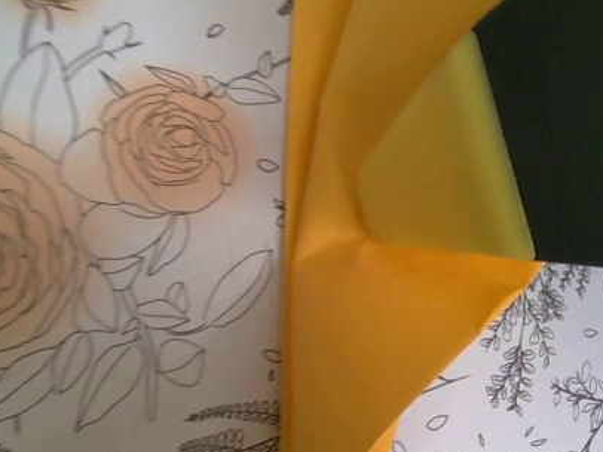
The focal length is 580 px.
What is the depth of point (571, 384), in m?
0.161
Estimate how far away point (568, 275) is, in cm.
16.6
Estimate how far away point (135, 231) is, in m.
0.110
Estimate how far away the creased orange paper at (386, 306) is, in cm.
12.5
